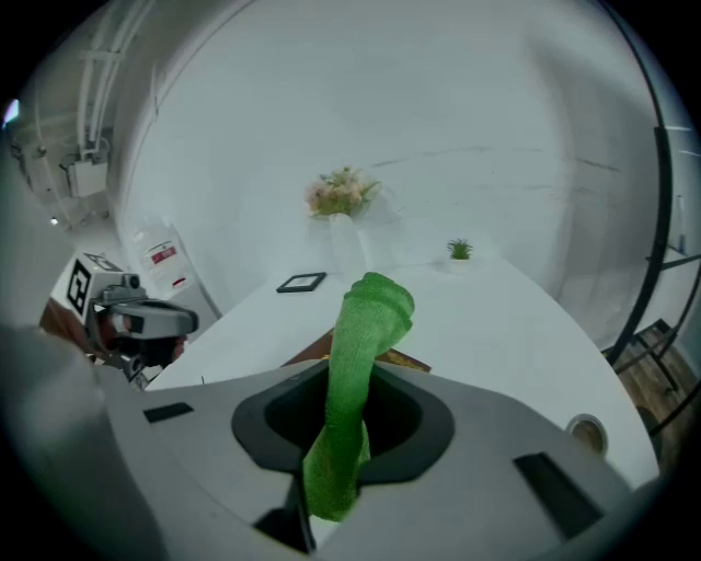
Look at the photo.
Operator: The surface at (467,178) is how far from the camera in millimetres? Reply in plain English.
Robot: Its depth is about 350 mm.
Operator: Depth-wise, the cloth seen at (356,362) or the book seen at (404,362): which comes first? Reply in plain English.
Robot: I'd say the cloth.
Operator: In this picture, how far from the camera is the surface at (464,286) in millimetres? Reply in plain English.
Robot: It's roughly 342 mm from the lens.
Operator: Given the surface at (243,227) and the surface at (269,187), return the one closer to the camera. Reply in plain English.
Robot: Should be the surface at (269,187).
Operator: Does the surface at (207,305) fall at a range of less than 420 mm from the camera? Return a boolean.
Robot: false
